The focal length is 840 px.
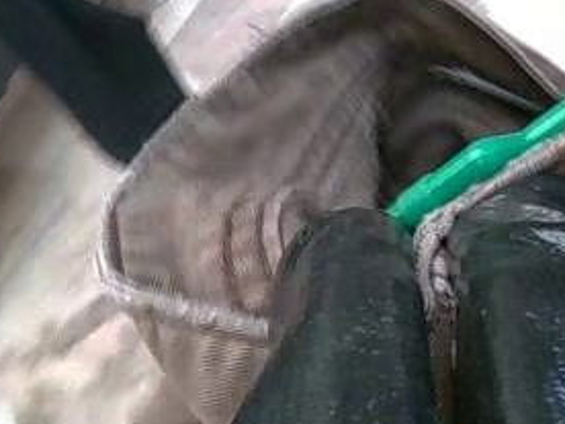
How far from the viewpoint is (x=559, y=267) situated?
73 mm

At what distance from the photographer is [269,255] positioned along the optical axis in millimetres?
122

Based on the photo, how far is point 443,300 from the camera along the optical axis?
0.08 m

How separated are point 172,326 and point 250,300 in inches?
0.49

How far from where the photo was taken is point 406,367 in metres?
0.06

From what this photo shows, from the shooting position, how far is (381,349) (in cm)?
6.4

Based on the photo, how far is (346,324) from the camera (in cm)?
6.6

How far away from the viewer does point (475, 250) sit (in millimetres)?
78

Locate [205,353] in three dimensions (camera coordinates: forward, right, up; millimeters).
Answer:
(107, -9, -18)

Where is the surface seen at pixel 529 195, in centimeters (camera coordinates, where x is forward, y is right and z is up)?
(8.5, 2.6, 0.2)

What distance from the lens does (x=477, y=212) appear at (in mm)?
86

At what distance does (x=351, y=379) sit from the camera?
0.200 feet

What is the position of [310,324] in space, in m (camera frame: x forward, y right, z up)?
(0.068, 0.002, -0.009)

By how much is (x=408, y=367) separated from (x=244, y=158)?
86 mm
